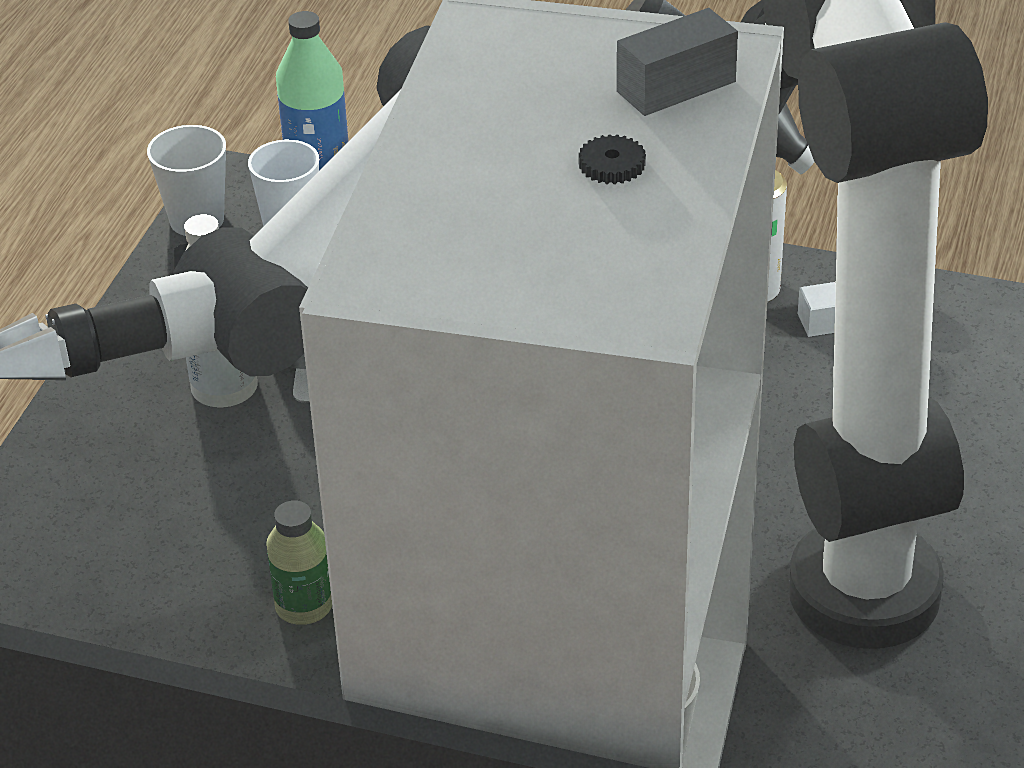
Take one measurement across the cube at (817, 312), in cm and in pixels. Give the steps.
Physical span ~ 4.8 cm
Endpoints: (817, 285), (817, 335)
Span in pixels = 335 - 285 = 50 px
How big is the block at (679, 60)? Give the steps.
Physical span ~ 8.0 cm
Endpoints: (617, 83), (737, 39)
Span in pixels = sqrt((737 - 617)**2 + (83 - 39)**2) = 128 px
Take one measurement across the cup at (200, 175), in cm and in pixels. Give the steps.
Physical span ~ 6.8 cm
Endpoints: (158, 187), (224, 169)
Span in pixels = sqrt((224 - 158)**2 + (187 - 169)**2) = 68 px
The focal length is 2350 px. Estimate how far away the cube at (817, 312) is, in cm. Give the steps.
Depth = focal length * physical span / span in pixels = 2350 * 4.8 / 50 = 225.6 cm
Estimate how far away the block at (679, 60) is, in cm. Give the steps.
Depth = focal length * physical span / span in pixels = 2350 * 8.0 / 128 = 146.9 cm
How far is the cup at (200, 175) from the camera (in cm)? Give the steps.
Depth = focal length * physical span / span in pixels = 2350 * 6.8 / 68 = 235.0 cm
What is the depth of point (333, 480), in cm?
143.1
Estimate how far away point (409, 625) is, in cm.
150.4
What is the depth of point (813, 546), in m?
1.987
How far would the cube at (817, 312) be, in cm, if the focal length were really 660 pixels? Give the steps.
Depth = focal length * physical span / span in pixels = 660 * 4.8 / 50 = 63.4 cm
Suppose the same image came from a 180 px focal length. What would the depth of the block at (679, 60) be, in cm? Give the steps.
Depth = focal length * physical span / span in pixels = 180 * 8.0 / 128 = 11.2 cm
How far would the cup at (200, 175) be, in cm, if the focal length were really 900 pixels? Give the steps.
Depth = focal length * physical span / span in pixels = 900 * 6.8 / 68 = 90.0 cm
